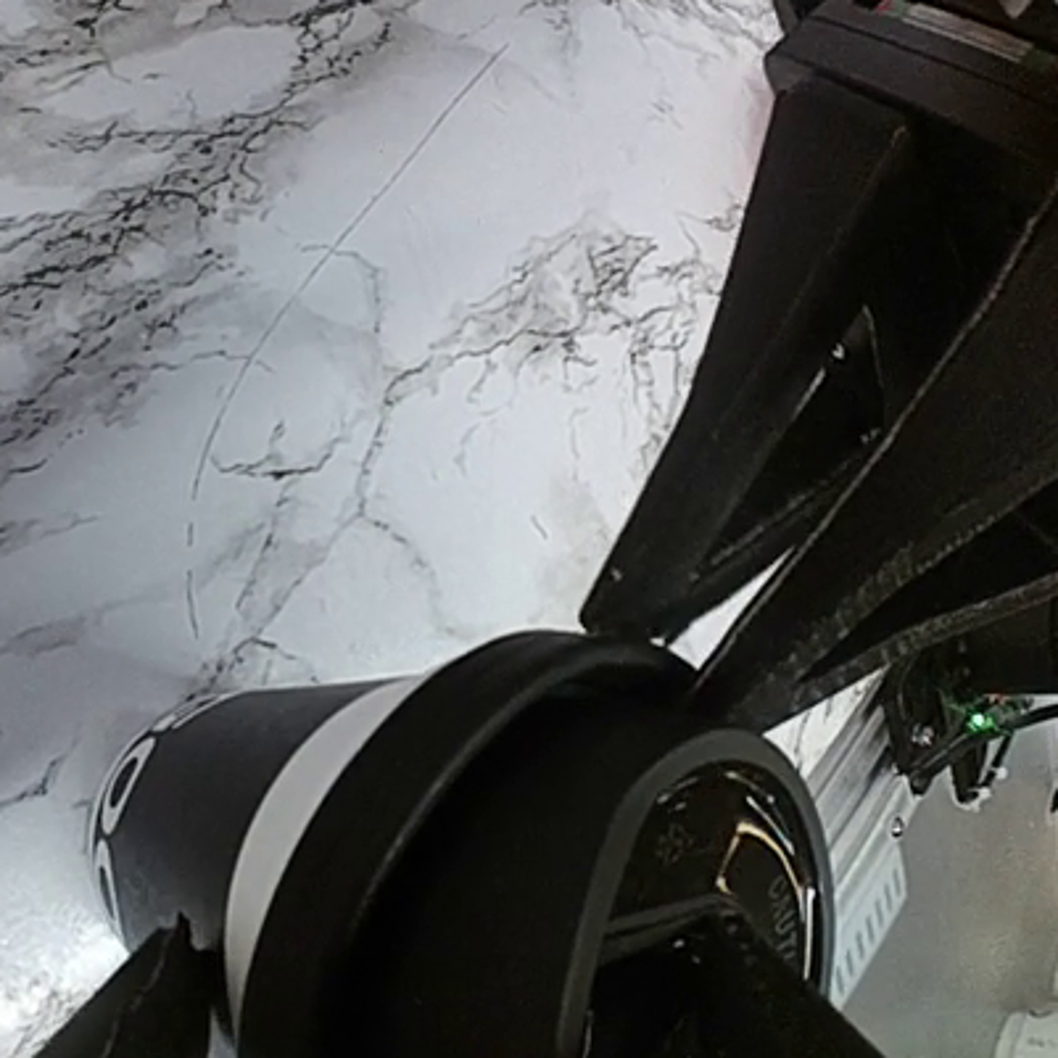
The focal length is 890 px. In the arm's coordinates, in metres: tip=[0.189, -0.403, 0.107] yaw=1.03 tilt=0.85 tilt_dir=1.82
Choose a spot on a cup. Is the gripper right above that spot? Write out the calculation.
Cup: at (175, 821)
Spot straight below the gripper: (450, 972)
Gap right in the picture ≈ -0.016 m
Gap up in the picture ≈ 0.013 m
Picture right, in the arm's axes = (cos(yaw), sin(yaw)) = (cos(1.03), sin(1.03)) = (0.515, 0.857)
Picture up, in the arm's axes = (-sin(yaw), cos(yaw)) = (-0.857, 0.515)
Move = gap right × picture right + gap up × picture up = -0.016 × (0.515, 0.857) + 0.013 × (-0.857, 0.515) = (-0.019, -0.007) m
Target = tip + move = (0.189, -0.403) + (-0.019, -0.007) = (0.170, -0.410) m
Distance to move = √((-0.019)² + (-0.007)²) = 0.02025 m
Lined up (within 0.02 m)? 0.02025 ≥ 0.02, so no
